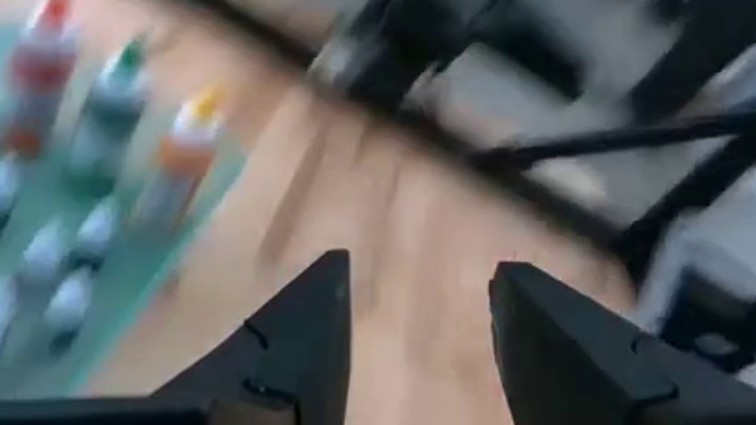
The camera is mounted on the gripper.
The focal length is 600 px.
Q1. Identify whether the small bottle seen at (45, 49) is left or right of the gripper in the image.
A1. left

